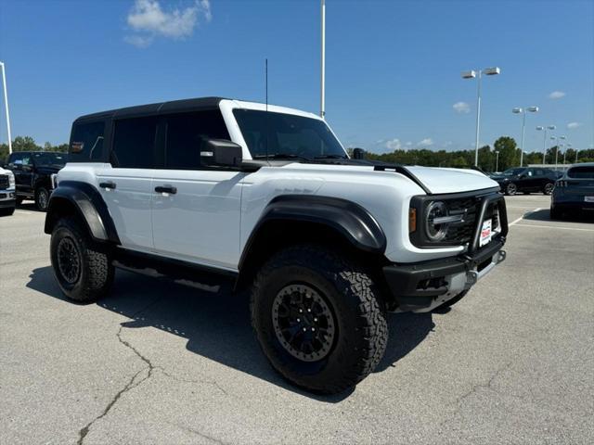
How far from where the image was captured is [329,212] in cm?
268

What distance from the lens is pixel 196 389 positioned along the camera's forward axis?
2.90 metres

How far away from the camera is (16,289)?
5.20 metres

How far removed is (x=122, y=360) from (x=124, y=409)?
2.37 feet

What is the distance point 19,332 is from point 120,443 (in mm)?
2170

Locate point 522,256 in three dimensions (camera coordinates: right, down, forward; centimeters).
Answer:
(377, 56, 722)

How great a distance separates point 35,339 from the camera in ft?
12.2

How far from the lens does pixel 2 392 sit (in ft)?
9.36

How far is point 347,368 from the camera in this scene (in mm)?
2691

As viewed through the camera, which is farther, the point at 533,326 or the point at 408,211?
the point at 533,326

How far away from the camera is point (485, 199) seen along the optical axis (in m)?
3.04

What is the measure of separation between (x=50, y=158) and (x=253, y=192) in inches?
554

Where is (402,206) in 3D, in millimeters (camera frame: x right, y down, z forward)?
(623, -96, 2562)

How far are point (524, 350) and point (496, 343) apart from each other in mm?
224

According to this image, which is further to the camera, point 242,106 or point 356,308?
point 242,106

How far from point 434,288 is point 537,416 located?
954mm

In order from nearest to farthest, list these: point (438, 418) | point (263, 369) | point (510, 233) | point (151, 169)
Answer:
point (438, 418) → point (263, 369) → point (151, 169) → point (510, 233)

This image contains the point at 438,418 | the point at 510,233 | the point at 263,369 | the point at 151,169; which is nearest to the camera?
the point at 438,418

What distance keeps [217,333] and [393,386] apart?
1648mm

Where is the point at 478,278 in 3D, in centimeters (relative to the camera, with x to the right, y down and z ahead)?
(126, 39, 301)

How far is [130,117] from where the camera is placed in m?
4.34

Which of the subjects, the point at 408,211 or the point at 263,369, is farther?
the point at 263,369

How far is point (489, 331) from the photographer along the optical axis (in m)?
3.92
